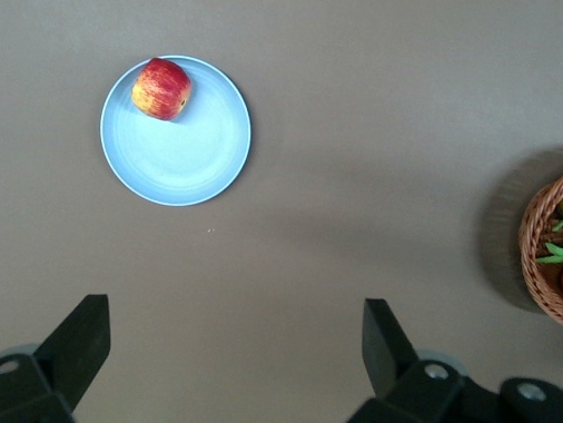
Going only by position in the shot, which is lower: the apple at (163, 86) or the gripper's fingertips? The gripper's fingertips are lower in the shot.
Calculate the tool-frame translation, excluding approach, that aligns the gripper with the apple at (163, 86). It's 0.112 meters left and 0.120 meters up in the gripper's frame.
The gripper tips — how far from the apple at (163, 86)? Looks like 0.401 meters.
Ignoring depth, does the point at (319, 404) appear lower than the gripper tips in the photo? Yes.
